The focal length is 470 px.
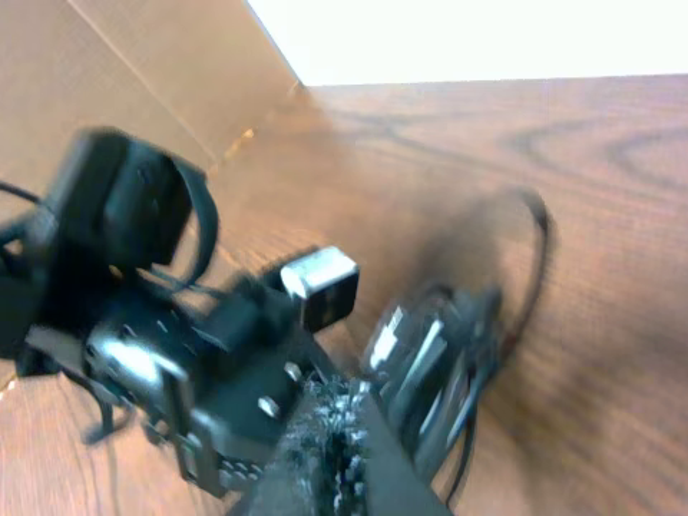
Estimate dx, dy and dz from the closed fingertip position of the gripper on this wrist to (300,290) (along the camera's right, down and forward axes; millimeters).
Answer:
(-20, -17, 157)

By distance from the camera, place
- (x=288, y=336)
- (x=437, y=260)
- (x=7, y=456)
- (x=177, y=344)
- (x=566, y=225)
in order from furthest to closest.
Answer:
(x=7, y=456), (x=437, y=260), (x=566, y=225), (x=288, y=336), (x=177, y=344)

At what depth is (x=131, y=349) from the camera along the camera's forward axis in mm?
201

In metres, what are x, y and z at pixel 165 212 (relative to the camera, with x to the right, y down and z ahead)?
(-0.091, -0.023, 0.234)

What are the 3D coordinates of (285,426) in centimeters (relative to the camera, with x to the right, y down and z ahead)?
(-2.5, 7.1, 19.6)

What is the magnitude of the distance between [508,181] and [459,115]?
5.58 inches

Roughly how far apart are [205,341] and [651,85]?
0.427 metres

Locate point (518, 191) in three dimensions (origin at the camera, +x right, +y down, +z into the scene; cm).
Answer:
(15.0, -5.8, 40.7)

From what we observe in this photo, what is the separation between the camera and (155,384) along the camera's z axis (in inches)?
7.49

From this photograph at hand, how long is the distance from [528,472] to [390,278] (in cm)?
19.6

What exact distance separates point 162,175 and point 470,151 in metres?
0.336

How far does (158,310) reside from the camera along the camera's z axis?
8.55 inches

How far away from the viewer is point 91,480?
18.14 inches

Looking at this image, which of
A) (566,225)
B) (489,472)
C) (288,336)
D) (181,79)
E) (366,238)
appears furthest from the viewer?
(181,79)

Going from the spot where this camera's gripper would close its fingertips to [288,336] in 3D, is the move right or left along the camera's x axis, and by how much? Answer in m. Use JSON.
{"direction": "left", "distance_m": 0.023}

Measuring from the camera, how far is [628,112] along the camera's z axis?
39.8 centimetres

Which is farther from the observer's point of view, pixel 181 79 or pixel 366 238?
pixel 181 79

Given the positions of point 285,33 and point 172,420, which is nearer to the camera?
point 172,420

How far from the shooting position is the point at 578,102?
1.437ft

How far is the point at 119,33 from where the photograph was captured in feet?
2.178

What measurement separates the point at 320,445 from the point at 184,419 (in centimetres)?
14.2

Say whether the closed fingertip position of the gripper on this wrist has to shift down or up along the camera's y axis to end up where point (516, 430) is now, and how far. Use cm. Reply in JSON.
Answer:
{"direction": "down", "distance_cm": 7.0}

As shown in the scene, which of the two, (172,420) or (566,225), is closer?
(172,420)

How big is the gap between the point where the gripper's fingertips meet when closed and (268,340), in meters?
0.122

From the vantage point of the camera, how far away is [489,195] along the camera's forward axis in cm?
42.2

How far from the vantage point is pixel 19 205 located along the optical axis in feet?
2.161

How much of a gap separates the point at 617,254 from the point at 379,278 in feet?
0.620
